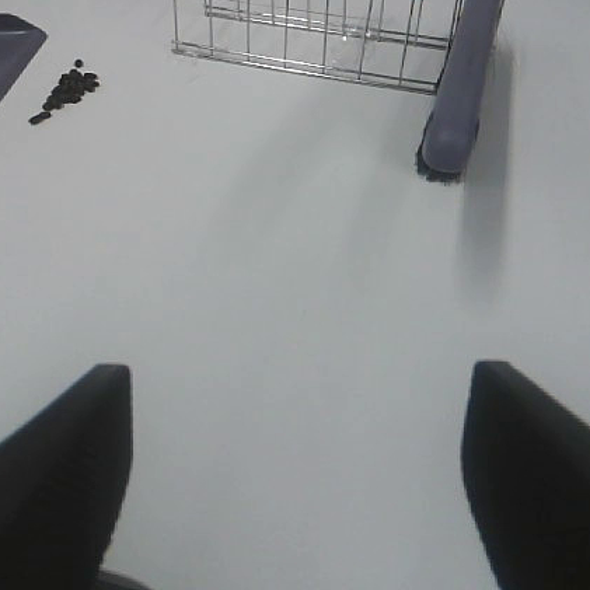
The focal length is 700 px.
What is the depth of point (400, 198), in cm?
53.3
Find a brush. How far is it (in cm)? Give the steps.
Pixel: (463, 65)
Endpoints: (442, 68), (485, 79)
Apparent span = √((485 − 442)² + (79 − 68)²) = 44 px
Actual span ≈ 3.2 cm
Depth = focal length × actual span / apparent span = 700 × 3.2 / 44 = 50.9 cm
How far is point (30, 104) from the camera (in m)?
0.604
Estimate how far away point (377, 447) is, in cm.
38.6
